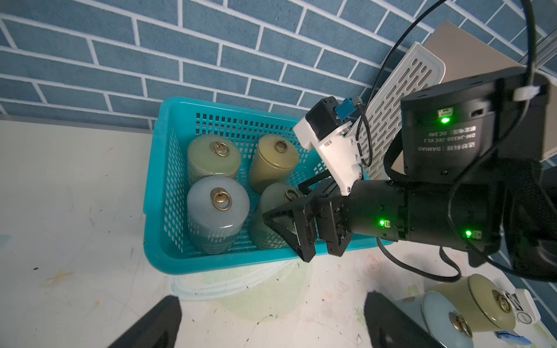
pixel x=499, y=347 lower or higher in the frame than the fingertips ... lower
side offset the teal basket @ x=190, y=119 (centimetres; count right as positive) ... -14.0
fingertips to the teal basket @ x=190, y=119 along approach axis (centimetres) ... 28.3
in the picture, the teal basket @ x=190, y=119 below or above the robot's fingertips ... above
